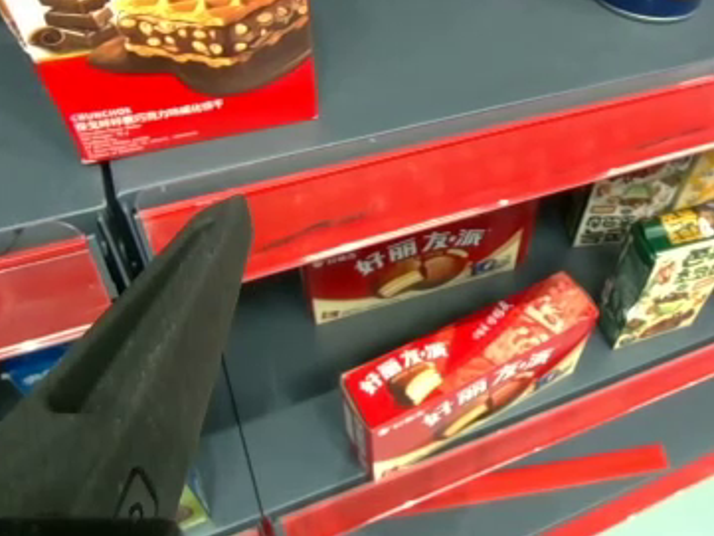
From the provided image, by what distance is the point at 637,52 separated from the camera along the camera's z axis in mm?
280

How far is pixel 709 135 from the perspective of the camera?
29.9cm

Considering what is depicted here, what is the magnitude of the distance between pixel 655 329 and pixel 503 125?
394mm

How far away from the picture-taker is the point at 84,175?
0.26 meters

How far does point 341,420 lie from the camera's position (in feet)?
1.91

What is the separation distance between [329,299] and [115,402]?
1.730ft

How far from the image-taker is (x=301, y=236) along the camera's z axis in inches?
10.47

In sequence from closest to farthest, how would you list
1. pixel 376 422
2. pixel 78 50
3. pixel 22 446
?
1. pixel 22 446
2. pixel 78 50
3. pixel 376 422

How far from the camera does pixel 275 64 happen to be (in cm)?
23.4

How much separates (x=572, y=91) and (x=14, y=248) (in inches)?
8.68

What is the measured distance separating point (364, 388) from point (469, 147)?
0.27 meters

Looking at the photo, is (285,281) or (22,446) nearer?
(22,446)

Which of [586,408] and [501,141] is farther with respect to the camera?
[586,408]

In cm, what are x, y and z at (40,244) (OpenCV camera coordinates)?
(-10.9, -0.9, 24.7)

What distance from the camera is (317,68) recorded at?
0.917 feet

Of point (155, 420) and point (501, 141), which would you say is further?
point (501, 141)

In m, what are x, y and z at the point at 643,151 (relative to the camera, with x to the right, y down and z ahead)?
(0.137, -0.056, 0.292)

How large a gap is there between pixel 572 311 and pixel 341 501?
24.4 cm

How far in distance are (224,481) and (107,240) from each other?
0.36 m

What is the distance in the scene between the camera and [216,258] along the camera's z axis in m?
0.11

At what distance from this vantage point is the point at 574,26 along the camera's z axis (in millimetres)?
292

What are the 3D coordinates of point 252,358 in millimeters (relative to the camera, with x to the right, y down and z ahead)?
(-93, 83, 621)

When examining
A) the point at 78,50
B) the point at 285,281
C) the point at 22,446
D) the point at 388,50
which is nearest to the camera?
the point at 22,446
